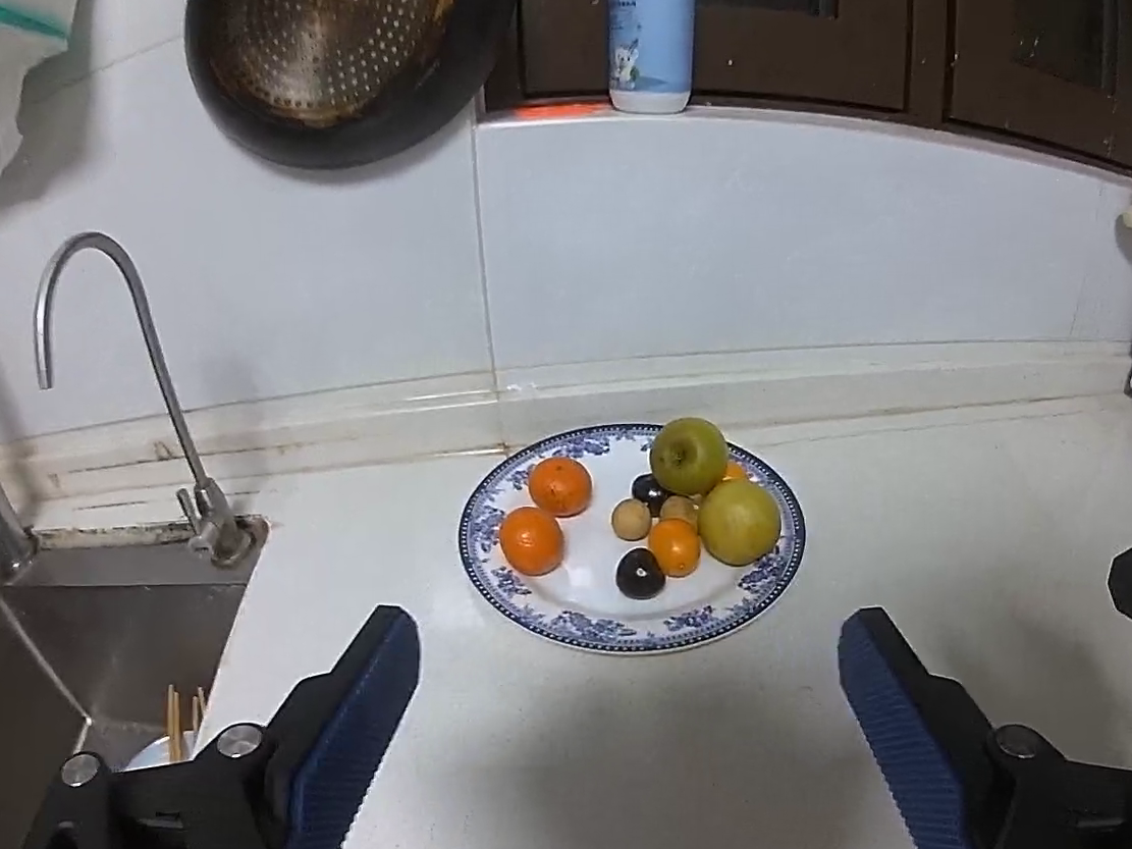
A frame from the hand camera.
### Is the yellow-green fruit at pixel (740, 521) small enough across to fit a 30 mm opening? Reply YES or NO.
NO

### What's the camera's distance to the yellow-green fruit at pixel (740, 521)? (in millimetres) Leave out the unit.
349

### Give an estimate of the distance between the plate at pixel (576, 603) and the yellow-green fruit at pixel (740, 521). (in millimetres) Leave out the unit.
104

